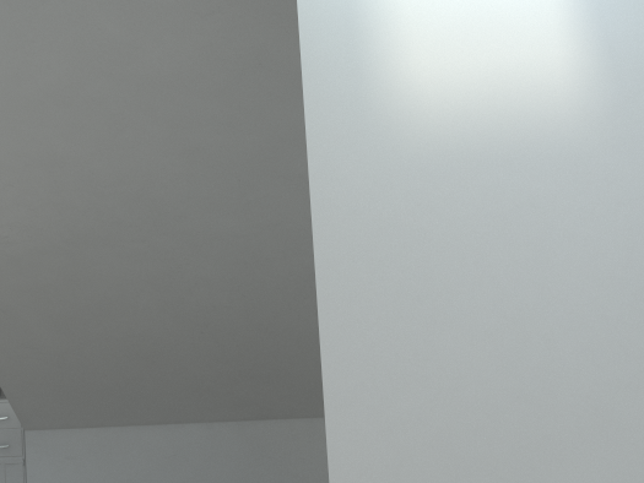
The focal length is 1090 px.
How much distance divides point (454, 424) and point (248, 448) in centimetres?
531

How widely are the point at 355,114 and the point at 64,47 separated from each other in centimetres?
262

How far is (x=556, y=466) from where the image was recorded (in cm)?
358

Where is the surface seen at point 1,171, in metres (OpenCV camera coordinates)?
(-1.94, -0.43, 6.45)

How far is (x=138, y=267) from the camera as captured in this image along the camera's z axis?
7.19 meters

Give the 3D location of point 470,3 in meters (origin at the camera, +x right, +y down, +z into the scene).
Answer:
(0.49, -0.80, 3.68)

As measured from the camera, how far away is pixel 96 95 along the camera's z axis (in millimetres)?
6004

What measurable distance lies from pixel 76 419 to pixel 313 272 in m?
2.68

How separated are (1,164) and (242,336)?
7.44ft

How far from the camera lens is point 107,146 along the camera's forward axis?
20.7 feet

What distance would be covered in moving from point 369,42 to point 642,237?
1.09 meters

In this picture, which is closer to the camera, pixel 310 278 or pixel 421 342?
pixel 421 342

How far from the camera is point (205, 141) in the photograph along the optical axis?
6.31m

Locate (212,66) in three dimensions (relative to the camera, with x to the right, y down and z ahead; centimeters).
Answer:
(-59, -95, 587)

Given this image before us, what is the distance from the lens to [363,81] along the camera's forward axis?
12.1ft

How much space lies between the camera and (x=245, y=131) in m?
6.26

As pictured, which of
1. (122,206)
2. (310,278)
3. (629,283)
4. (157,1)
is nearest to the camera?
(629,283)

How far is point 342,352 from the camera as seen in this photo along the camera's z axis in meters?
3.63

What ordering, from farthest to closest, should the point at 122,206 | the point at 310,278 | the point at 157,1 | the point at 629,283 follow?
the point at 310,278 → the point at 122,206 → the point at 157,1 → the point at 629,283

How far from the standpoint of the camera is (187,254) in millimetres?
7100

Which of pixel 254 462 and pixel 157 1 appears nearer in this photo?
pixel 157 1

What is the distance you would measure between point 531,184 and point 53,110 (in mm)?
3348

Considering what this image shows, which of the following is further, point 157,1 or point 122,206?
point 122,206
